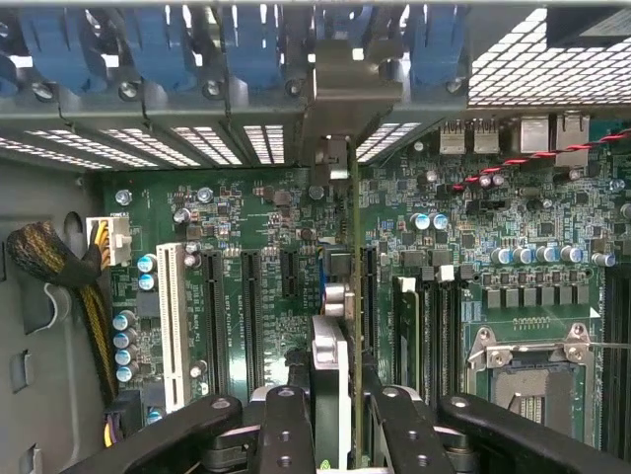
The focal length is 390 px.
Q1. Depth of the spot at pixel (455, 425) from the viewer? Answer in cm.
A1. 9.6 cm, roughly.

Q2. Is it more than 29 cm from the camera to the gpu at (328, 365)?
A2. No

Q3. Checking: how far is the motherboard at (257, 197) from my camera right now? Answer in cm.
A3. Somewhere near 20.7 cm.

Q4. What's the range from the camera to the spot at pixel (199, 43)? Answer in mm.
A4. Its depth is about 91 mm.

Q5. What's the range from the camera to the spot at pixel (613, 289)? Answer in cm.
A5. Looks like 22.0 cm.

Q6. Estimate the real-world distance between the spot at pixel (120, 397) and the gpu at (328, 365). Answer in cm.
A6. I get 13.8 cm.

